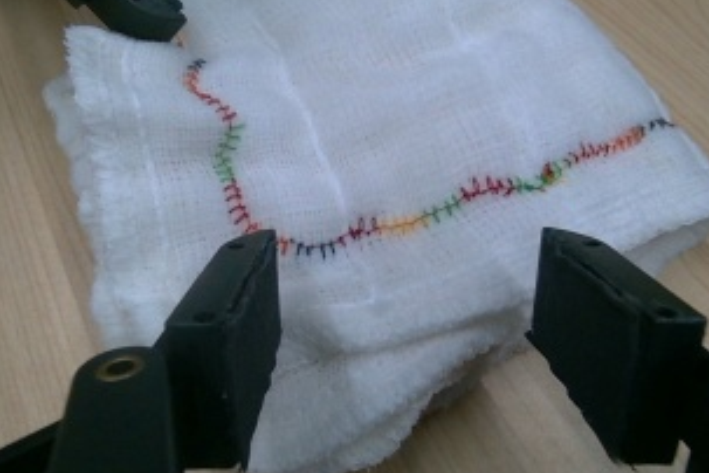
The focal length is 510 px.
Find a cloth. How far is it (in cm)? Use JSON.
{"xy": [394, 111], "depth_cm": 12.4}
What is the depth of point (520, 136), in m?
0.123
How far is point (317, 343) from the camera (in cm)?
10.7
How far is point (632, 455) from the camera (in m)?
0.070
